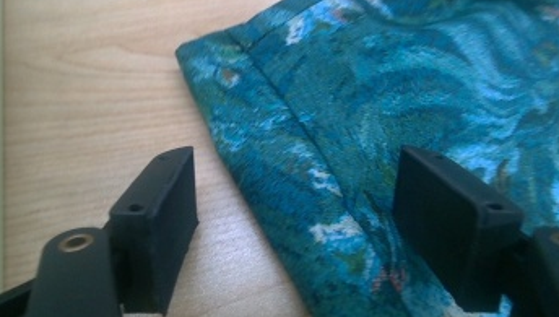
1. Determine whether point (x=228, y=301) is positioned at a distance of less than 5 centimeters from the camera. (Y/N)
N
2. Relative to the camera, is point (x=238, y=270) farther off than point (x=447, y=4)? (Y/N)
N
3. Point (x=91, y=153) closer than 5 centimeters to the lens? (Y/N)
N
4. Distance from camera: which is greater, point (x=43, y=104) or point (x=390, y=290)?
Point (x=43, y=104)
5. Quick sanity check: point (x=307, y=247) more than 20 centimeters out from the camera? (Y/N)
N
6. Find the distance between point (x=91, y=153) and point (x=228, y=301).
6.6 centimeters
